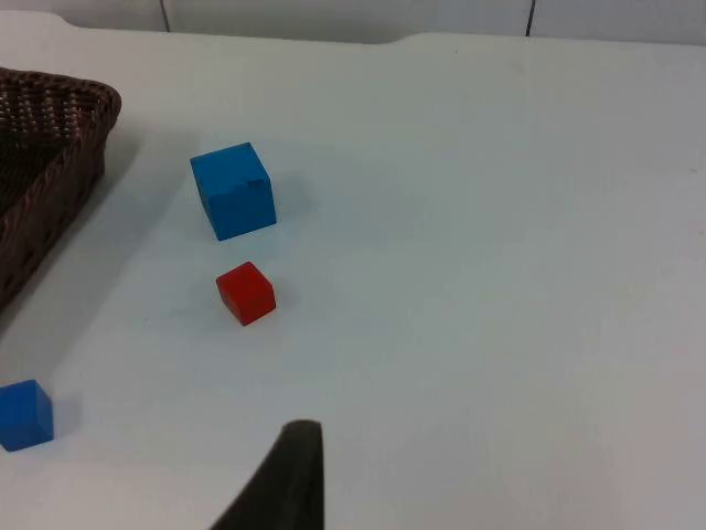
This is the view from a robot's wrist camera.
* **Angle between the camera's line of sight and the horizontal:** 48°
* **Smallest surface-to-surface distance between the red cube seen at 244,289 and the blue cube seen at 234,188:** 5.4 centimetres
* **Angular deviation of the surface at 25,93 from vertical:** 12°
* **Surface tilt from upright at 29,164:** 89°
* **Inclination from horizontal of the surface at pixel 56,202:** 68°
